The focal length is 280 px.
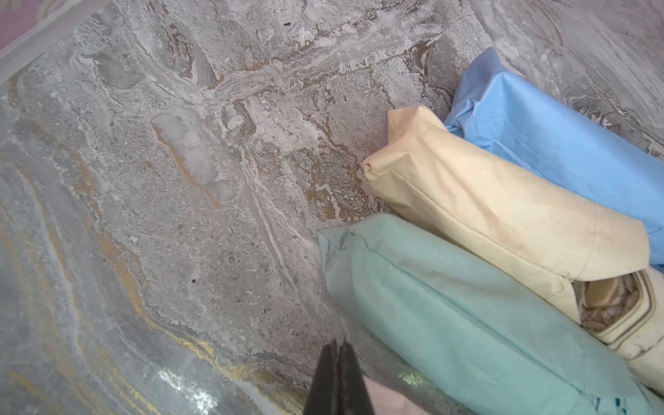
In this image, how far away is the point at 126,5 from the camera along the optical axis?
0.623 ft

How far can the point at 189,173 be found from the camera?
0.173 metres

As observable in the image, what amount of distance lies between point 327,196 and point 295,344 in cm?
8.4

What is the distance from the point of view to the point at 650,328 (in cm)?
15.0

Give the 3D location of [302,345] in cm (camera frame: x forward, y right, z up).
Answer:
(16.3, -1.7, -7.3)

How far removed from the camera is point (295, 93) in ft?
0.642

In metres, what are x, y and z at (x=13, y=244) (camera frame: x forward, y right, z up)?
(0.151, -0.166, -0.018)

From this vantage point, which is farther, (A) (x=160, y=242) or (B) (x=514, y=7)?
(B) (x=514, y=7)

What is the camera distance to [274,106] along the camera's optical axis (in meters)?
0.191

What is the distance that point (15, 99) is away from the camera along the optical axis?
0.166 metres

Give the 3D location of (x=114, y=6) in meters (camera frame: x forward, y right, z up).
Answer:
(0.188, -0.146, 0.126)

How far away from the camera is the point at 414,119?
0.151 m

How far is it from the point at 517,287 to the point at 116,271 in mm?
214

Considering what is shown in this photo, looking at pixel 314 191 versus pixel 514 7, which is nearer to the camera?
pixel 314 191

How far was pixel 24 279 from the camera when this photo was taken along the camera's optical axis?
0.489 feet

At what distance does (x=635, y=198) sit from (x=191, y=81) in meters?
0.279

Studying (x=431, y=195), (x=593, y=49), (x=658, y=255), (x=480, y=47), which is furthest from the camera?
(x=593, y=49)

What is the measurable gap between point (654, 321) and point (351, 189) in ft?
0.592

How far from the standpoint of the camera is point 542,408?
134 millimetres

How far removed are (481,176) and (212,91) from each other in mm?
175

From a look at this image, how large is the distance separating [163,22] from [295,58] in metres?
0.092

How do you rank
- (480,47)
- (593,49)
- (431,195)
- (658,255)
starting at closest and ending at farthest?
(431,195) < (658,255) < (480,47) < (593,49)

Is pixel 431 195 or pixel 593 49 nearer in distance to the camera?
pixel 431 195
